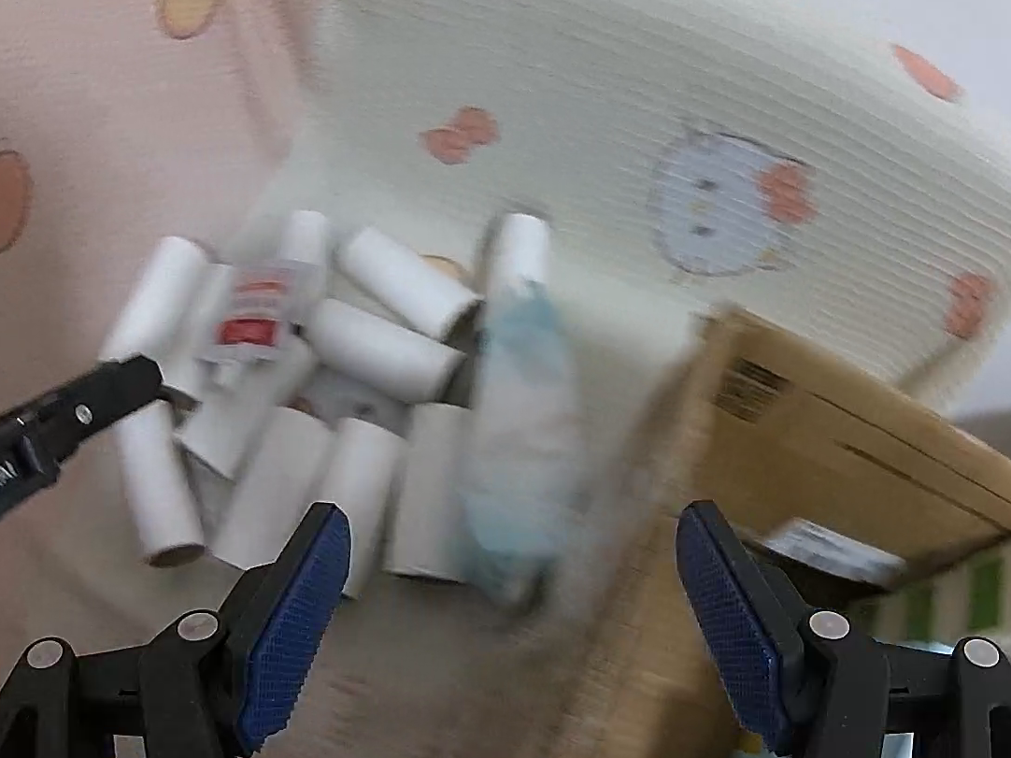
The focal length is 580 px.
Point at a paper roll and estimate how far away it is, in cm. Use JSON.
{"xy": [391, 271], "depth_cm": 39.3}
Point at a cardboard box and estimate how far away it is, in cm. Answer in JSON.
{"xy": [785, 432], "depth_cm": 20.8}
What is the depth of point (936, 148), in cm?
26.2
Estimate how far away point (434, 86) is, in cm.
36.0
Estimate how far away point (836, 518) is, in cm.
23.4
